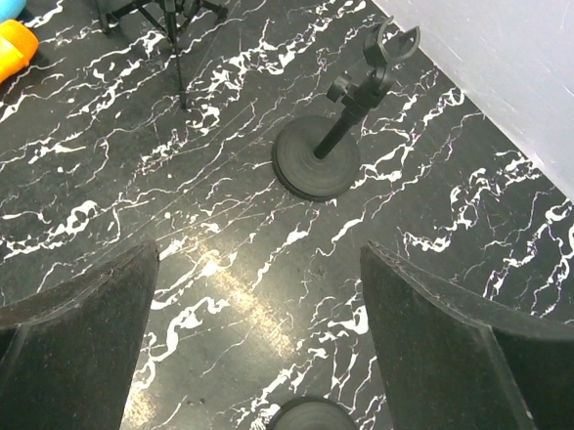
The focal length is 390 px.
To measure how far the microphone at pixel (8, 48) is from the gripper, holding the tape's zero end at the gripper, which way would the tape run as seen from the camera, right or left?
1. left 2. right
1
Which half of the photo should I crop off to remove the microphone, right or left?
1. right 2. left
2
